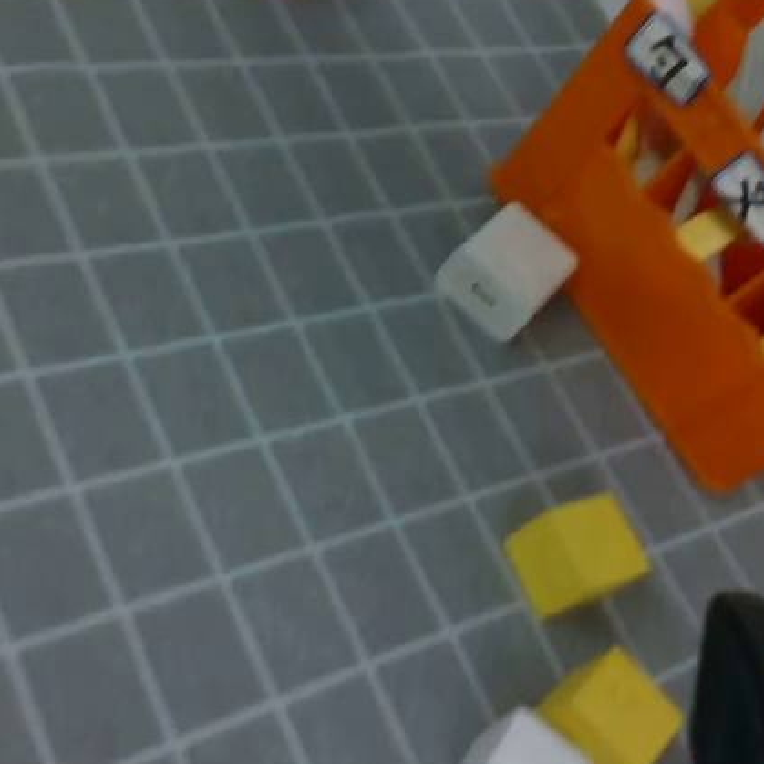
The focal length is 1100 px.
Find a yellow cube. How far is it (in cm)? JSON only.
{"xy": [611, 710], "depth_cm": 39.8}
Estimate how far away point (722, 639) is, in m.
0.109
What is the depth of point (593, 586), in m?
0.423
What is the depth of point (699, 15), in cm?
51.0
